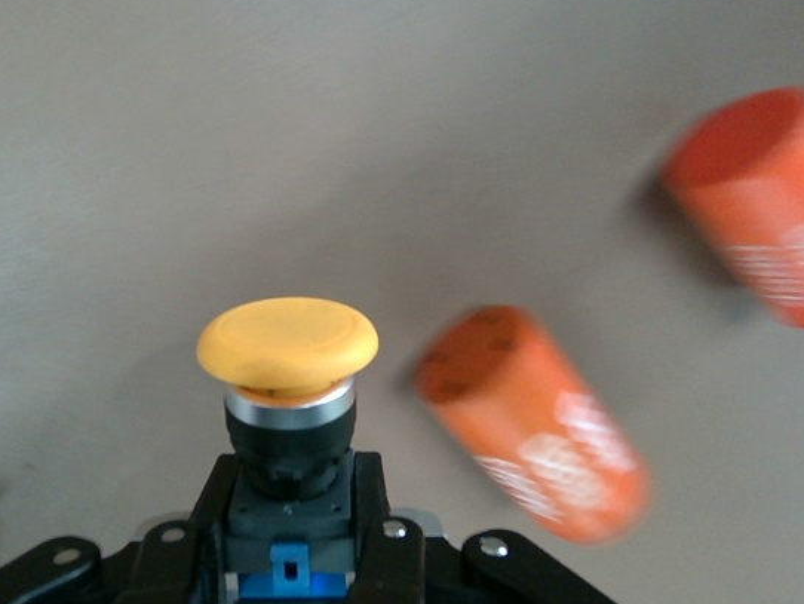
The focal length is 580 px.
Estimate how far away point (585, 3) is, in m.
0.189
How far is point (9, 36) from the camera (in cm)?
16.4
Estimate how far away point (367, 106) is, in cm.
18.6
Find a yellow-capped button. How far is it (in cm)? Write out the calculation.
Location: (282, 345)
Opposite edges: (198, 346), (377, 346)
Size in the image = 377 - 198 = 179 px
Real size: about 3.9 cm
Distance from the camera = focal length * real size / size in the image = 580 * 3.9 / 179 = 12.6 cm
